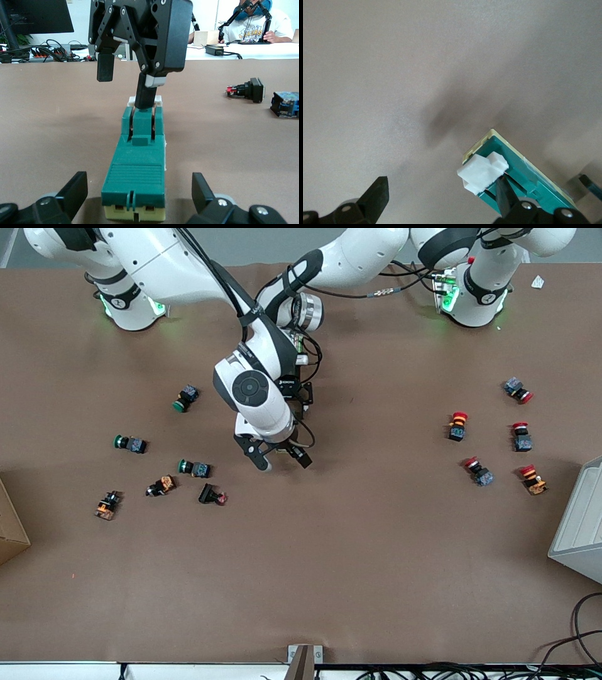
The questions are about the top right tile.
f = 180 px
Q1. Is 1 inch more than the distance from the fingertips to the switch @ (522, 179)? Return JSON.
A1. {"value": false}

